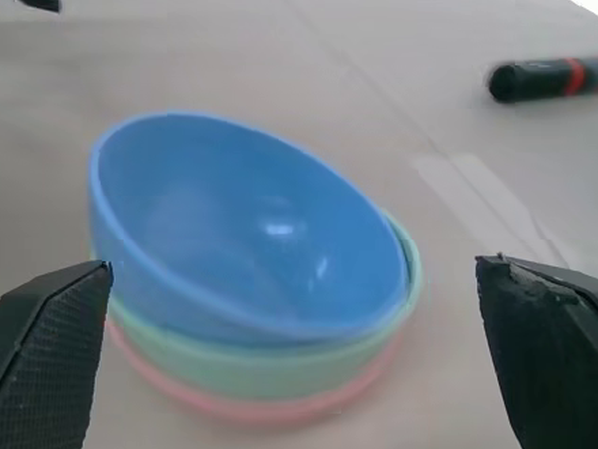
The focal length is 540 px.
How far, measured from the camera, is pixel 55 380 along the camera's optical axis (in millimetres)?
71

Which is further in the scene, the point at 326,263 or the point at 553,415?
the point at 326,263

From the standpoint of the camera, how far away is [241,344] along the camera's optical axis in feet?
0.604

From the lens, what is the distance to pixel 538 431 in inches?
3.23

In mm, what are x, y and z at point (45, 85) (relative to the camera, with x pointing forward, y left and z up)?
(388, 192, 106)

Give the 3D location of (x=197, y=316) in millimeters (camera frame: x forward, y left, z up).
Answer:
(179, 34, -31)

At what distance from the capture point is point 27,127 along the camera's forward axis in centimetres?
35.2

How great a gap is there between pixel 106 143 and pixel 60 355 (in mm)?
152

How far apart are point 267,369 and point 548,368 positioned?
0.125 m

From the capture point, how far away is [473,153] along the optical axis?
428mm

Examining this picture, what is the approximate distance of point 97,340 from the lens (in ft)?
0.293

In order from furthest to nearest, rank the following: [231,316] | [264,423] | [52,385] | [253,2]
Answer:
[253,2]
[264,423]
[231,316]
[52,385]

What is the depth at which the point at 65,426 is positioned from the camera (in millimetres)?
74

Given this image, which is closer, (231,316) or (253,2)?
(231,316)

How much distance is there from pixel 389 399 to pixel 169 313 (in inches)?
4.75

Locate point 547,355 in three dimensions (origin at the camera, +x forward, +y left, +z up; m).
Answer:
(0.080, -0.035, -0.019)

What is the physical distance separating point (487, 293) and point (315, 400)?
164mm

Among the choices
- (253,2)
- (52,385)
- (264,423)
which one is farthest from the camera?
(253,2)

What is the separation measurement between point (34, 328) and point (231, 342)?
121mm

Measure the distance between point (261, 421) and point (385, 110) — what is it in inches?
11.61

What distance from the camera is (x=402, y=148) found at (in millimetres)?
415

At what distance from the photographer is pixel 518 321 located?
0.289ft

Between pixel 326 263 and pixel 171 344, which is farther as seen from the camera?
pixel 326 263
